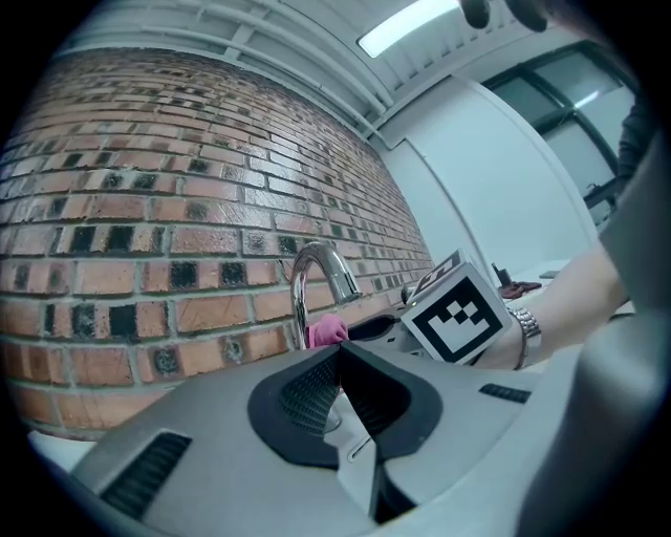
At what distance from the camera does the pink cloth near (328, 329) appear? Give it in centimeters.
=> 19.2
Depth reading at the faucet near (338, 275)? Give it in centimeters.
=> 12.7
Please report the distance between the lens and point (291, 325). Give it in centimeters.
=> 28.2
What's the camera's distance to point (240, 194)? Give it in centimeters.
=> 29.8
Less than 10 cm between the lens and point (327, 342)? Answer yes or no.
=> no
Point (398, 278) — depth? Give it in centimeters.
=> 66.9
